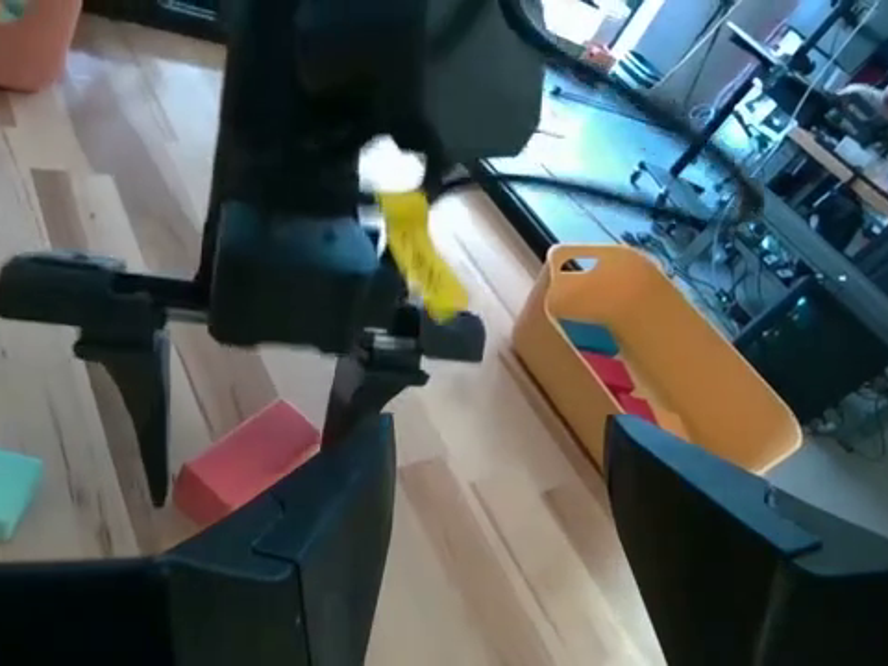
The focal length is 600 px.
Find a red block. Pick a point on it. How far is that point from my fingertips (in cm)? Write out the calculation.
Where the fingertips would meet: pixel (507, 437), depth ~ 10.9 cm
Red block: pixel (272, 443), depth ~ 27.6 cm
Ahead = object depth - fingertip depth = 27.6 - 10.9 = 16.7 cm
Right of the fingertips ~ -9.1 cm
Down from the fingertips ~ 3.1 cm
Distance = sqrt(ahead**2 + right**2 + down**2) = sqrt(16.7**2 + (-9.1)**2 + 3.1**2) = 19.3 cm
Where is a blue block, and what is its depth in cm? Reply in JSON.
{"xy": [592, 333], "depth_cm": 50.8}
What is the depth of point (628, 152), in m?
4.044
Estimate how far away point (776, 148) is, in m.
2.802
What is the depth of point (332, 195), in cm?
20.1
